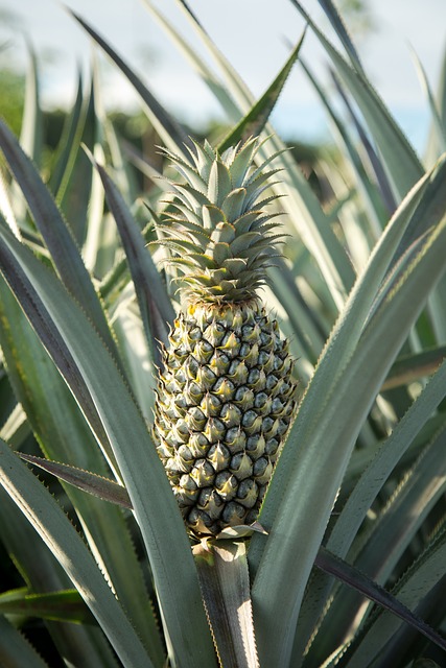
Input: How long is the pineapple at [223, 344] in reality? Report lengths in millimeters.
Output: 315
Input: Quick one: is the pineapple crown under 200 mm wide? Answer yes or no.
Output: Yes
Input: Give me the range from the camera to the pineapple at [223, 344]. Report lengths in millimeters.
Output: 827
